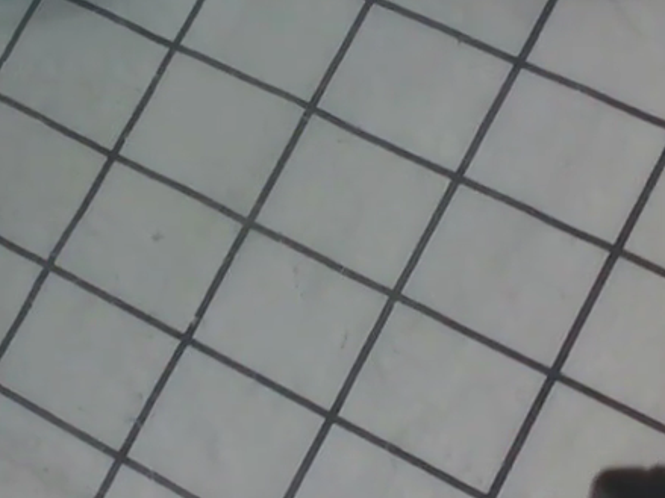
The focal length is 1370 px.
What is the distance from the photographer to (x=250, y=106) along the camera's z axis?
0.42 m

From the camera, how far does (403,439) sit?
0.40m

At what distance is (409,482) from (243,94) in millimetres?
127

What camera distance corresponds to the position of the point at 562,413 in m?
0.40

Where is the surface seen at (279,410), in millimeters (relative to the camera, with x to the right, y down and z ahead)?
(-15, 47, 399)

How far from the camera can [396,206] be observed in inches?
16.22

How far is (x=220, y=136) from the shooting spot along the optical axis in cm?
42.0

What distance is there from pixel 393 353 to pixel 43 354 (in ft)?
0.34

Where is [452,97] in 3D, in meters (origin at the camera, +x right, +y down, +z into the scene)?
(0.035, -0.045, 0.419)

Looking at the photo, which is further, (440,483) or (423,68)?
(423,68)

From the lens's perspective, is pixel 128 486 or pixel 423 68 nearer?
pixel 128 486

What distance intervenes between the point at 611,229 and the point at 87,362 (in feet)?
0.51

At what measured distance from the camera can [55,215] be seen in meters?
0.42

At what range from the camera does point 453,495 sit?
392 mm

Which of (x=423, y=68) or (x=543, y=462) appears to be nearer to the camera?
(x=543, y=462)

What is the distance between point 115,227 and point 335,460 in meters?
0.10

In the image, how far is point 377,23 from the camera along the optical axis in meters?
0.43

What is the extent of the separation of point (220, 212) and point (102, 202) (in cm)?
3.7

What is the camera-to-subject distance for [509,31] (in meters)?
0.42

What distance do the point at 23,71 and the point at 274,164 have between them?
0.285 ft

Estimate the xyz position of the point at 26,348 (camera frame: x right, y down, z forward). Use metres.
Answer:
(-0.092, 0.030, 0.407)
